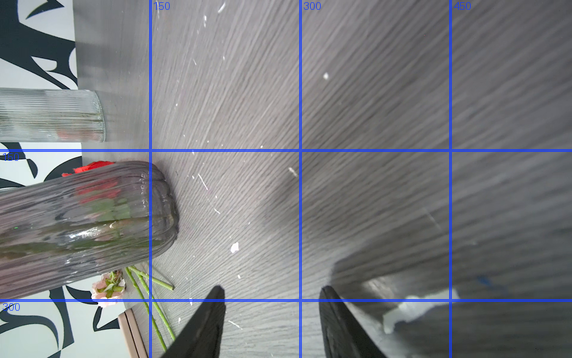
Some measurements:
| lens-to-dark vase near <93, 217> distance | 167 mm |
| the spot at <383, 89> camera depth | 68 mm |
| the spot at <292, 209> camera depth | 105 mm |
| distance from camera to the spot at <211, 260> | 179 mm |
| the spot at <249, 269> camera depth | 141 mm |
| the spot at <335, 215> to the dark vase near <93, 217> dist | 197 mm |
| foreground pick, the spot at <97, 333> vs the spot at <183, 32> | the spot at <183, 32> |
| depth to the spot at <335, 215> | 89 mm |
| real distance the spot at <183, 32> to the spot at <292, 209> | 139 mm |
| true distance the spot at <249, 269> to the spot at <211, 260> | 56 mm |
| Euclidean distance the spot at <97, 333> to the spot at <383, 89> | 943 mm |
